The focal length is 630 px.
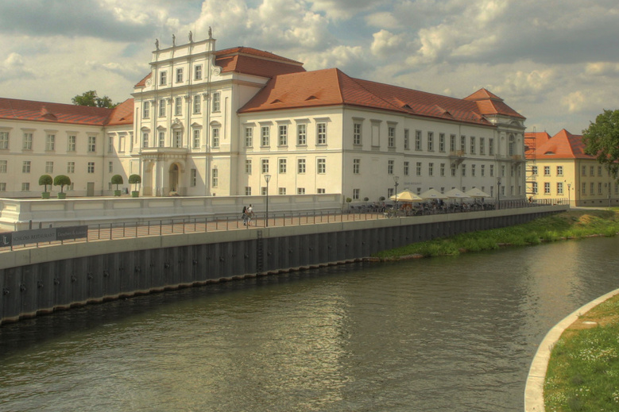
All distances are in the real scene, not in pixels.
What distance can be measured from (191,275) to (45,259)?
859cm

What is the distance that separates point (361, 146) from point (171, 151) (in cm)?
2165

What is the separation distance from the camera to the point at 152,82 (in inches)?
2908

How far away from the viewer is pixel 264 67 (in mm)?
69356

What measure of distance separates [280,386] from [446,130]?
56.8 metres

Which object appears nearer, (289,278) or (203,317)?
(203,317)

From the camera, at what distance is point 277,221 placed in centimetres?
4492

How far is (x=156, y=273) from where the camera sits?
3380 cm

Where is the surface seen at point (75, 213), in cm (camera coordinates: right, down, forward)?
(-1354, 31, 3820)

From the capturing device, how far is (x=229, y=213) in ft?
149

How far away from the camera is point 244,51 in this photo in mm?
70408

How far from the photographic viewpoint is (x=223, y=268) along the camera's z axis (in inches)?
1466

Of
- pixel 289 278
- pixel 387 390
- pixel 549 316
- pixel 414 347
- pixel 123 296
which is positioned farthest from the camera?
pixel 289 278

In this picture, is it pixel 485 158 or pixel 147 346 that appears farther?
pixel 485 158

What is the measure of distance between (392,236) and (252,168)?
20.7 metres

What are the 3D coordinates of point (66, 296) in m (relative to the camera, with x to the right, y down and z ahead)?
(-10.80, 3.91, 29.81)

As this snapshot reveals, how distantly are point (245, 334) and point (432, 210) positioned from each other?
35123 millimetres

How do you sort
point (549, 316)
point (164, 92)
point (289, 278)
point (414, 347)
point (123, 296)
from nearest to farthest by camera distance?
point (414, 347) → point (549, 316) → point (123, 296) → point (289, 278) → point (164, 92)

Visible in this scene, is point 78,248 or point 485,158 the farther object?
point 485,158

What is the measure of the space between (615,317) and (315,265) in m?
23.3

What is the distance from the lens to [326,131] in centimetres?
5851

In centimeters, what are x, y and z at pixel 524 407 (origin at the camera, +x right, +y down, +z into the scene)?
(474, 436, 1417)

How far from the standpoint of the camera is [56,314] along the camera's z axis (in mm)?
28954
